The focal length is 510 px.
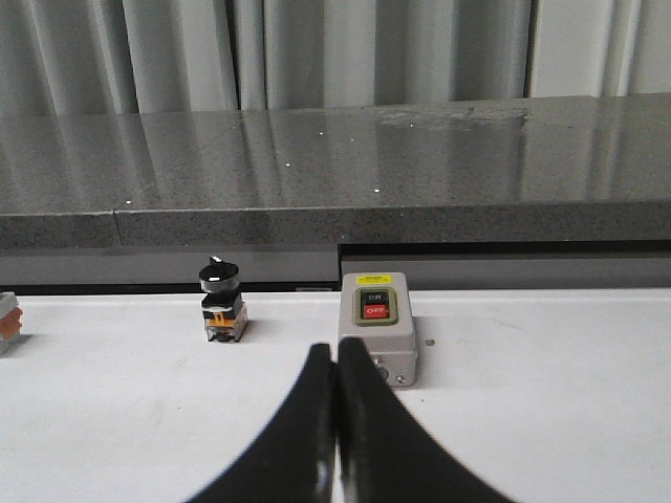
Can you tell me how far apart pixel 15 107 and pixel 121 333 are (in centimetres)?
92.8

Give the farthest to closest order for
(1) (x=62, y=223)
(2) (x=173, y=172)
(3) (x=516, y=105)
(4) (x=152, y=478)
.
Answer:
1. (3) (x=516, y=105)
2. (2) (x=173, y=172)
3. (1) (x=62, y=223)
4. (4) (x=152, y=478)

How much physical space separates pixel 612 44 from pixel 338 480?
111.0 centimetres

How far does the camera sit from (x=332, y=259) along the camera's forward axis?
1.759 ft

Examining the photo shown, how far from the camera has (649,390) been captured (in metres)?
0.380

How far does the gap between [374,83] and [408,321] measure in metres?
0.787

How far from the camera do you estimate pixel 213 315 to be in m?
0.453

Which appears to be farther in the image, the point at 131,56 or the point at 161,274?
the point at 131,56

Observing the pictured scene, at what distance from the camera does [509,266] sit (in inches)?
20.37

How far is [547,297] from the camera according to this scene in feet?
1.665

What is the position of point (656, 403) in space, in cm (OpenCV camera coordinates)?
(22.9, 11.6, 36.7)

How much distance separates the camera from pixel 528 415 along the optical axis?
1.193ft

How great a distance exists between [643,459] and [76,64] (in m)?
1.202

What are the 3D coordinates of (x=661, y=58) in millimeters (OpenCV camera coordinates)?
(621, -342, 981)

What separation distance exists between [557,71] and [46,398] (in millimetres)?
1009

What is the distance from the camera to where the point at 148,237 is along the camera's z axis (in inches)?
20.69

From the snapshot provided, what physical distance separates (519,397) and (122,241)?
398 mm

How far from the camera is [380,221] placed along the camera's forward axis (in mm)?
498

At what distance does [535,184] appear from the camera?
0.531 meters

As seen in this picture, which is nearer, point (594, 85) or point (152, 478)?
point (152, 478)

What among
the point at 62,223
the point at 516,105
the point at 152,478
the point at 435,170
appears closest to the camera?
the point at 152,478

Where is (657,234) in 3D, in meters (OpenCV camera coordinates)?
(0.299, -0.005, 0.478)
